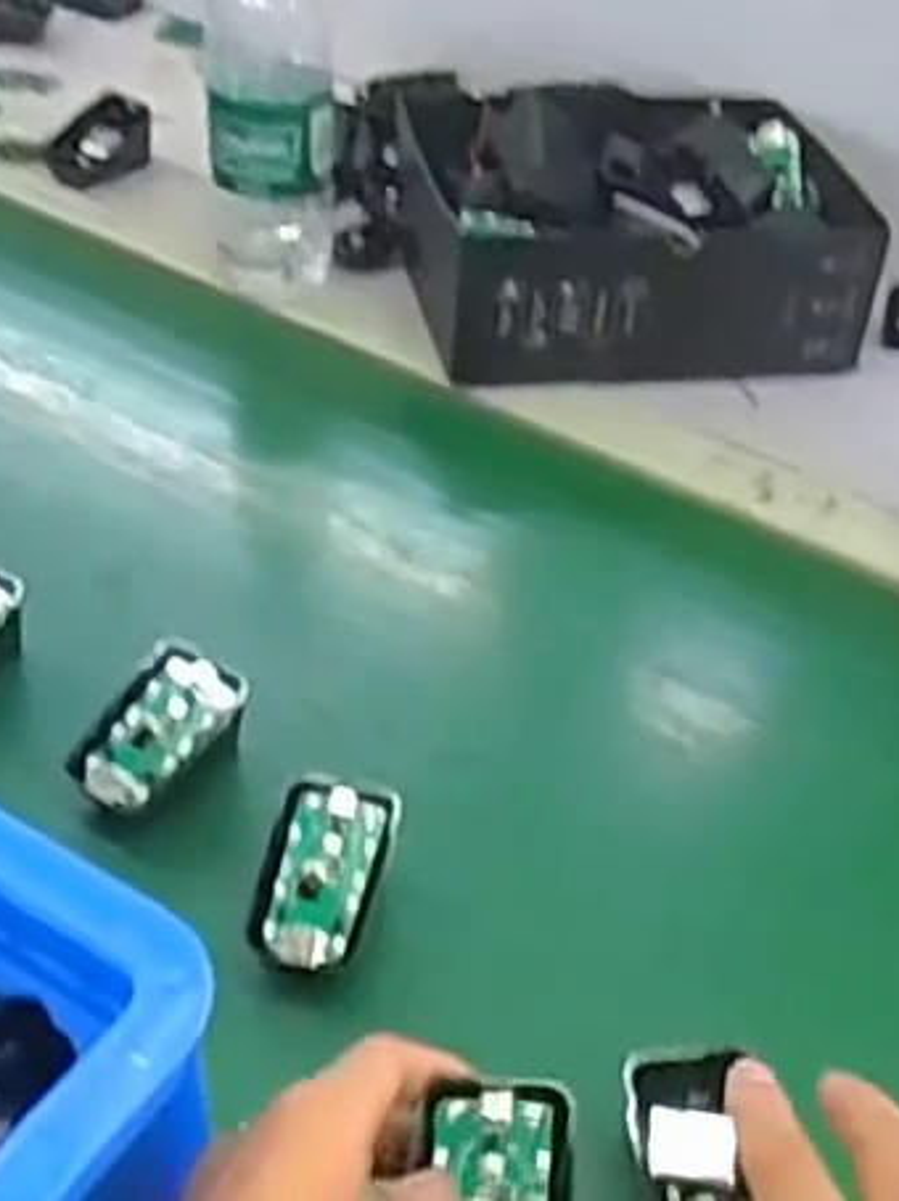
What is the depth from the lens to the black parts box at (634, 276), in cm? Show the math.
Edges: (400, 233), (889, 233)
True size across the view ≈ 28.4 cm
Apparent size = 889 - 400 = 489 px
Focal length ≈ 1520 px
Depth = focal length * true size / apparent size = 1520 * 28.4 / 489 = 88.3 cm
